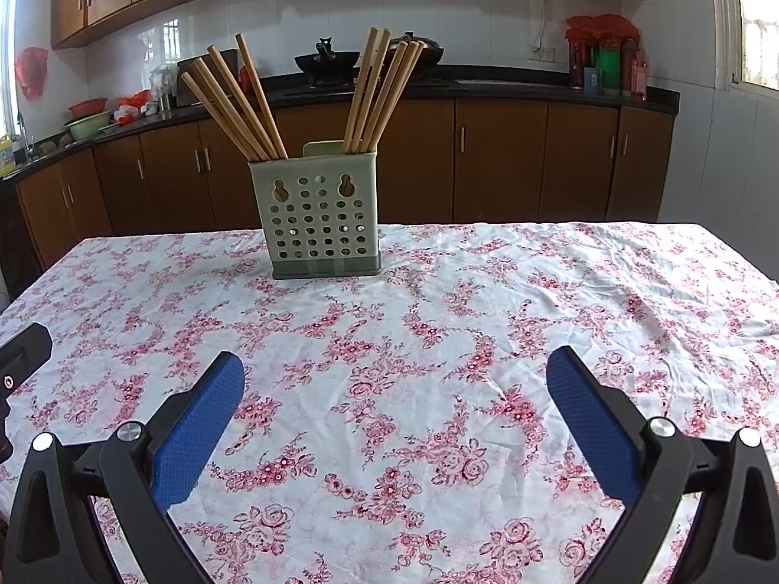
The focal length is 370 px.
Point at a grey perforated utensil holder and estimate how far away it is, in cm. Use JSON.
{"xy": [316, 201], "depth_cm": 36.9}
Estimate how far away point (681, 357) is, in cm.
25.5
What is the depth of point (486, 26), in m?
1.708
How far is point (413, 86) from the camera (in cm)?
140.8
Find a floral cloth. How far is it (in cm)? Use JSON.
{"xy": [398, 473], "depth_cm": 20.1}
